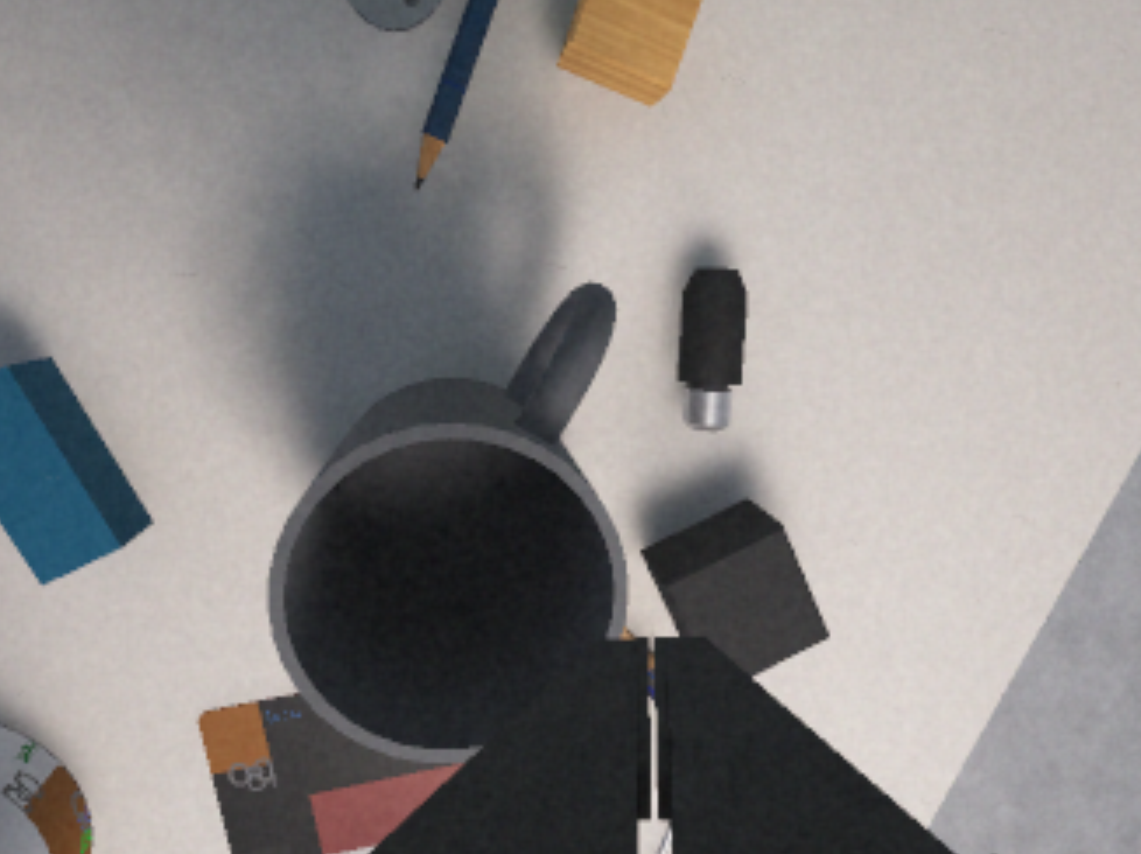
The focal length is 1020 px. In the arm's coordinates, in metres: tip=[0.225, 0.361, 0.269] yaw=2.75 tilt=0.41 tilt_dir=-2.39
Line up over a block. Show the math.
Block: at (736, 586)
Spot straight below the gripper: (545, 454)
Offset right in the picture ≈ 0.050 m
Offset up in the picture ≈ -0.034 m
Picture right, in the arm's axes = (cos(yaw), sin(yaw)) = (cos(2.75), sin(2.75)) = (-0.924, 0.382)
Picture up, in the arm's axes = (-sin(yaw), cos(yaw)) = (-0.382, -0.924)
Move = offset right · picture right + offset up · picture up = 0.050 · (-0.924, 0.382) + (-0.034) · (-0.382, -0.924) = (-0.033, 0.051) m
New position = tip + move = (0.225, 0.361) + (-0.033, 0.051) = (0.192, 0.412) m
Distance to move = √((-0.033)² + 0.051²) = 0.061 m
Lined up already (within 0.02 m)? 0.061 ≥ 0.02, so no
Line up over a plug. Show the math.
Plug: at (712, 344)
Spot straight below the gripper: (545, 454)
Offset right in the picture ≈ 0.048 m
Offset up in the picture ≈ 0.032 m
Picture right, in the arm's axes = (cos(yaw), sin(yaw)) = (cos(2.75), sin(2.75)) = (-0.924, 0.382)
Picture up, in the arm's axes = (-sin(yaw), cos(yaw)) = (-0.382, -0.924)
Move = offset right · picture right + offset up · picture up = 0.048 · (-0.924, 0.382) + 0.032 · (-0.382, -0.924) = (-0.057, -0.011) m
New position = tip + move = (0.225, 0.361) + (-0.057, -0.011) = (0.168, 0.350) m
Distance to move = √((-0.057)² + (-0.011)²) = 0.058 m
Lined up already (within 0.02 m)? 0.058 ≥ 0.02, so no
